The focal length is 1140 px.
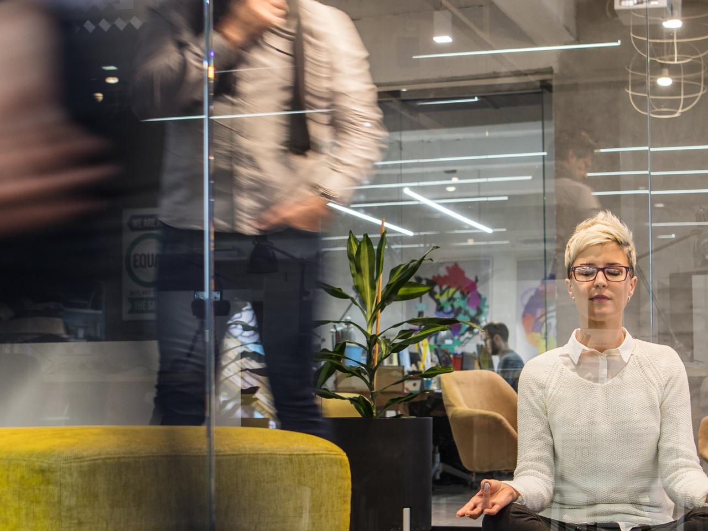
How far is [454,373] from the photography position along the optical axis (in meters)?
3.90

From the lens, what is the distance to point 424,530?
11.1 ft

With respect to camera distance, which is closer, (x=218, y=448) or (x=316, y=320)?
(x=218, y=448)

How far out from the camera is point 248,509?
1.68 m

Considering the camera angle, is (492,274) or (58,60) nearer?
(58,60)

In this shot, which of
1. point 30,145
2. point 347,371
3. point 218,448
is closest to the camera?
point 30,145

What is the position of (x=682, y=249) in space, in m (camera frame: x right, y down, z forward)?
(1.15, -0.06, 3.88)

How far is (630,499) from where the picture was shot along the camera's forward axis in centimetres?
205

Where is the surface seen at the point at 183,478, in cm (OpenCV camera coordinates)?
(-23, 30, 161)

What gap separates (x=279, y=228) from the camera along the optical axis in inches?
80.1

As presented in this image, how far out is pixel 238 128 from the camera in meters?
1.95

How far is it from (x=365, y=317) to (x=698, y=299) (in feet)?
3.84

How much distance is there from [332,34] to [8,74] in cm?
106

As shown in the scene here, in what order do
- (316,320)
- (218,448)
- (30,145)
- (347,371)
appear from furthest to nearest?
(347,371), (316,320), (218,448), (30,145)

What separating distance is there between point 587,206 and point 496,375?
26.7 inches

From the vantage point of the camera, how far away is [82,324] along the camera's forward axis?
159 cm

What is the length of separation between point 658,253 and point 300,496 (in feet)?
8.28

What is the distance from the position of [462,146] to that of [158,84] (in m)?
2.39

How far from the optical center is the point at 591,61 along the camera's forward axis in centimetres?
395

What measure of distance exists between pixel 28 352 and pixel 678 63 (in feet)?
9.76

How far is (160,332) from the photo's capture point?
1.68m

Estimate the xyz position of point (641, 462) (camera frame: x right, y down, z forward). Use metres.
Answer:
(0.53, 0.36, 2.05)

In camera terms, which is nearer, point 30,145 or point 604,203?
point 30,145
